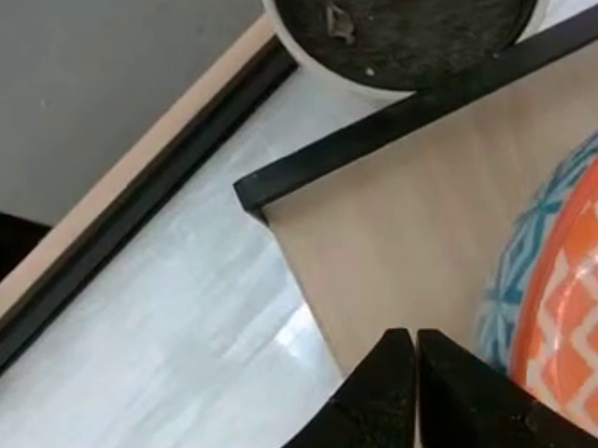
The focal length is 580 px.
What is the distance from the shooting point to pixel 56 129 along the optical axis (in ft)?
4.29

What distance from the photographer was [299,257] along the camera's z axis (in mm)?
235

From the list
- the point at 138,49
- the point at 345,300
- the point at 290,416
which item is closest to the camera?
the point at 345,300

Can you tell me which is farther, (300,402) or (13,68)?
(13,68)

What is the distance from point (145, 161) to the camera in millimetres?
392

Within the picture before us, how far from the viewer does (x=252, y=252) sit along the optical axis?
394 millimetres

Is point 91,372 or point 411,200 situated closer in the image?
point 411,200

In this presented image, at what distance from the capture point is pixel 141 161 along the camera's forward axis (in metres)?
0.39

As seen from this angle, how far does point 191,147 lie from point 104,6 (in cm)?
110.7

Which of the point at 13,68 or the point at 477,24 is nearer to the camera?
the point at 477,24

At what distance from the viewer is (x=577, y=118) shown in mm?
225

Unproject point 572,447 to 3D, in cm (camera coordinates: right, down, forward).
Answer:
(3.0, 2.4, 5.9)

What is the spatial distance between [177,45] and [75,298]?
993mm

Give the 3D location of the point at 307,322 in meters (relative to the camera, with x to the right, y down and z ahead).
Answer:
(0.007, 0.065, 0.383)

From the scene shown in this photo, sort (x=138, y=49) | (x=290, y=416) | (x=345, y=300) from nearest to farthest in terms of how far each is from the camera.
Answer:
(x=345, y=300) → (x=290, y=416) → (x=138, y=49)

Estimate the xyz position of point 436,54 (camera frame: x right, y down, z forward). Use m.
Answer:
(0.063, -0.077, 0.263)

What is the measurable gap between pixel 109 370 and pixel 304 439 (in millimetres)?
360

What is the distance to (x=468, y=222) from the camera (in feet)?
0.74

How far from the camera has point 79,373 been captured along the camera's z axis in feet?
1.30

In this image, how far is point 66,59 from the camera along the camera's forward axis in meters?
1.34

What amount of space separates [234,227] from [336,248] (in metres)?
0.18

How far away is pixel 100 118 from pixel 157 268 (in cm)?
98.1

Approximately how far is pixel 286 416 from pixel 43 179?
1080mm
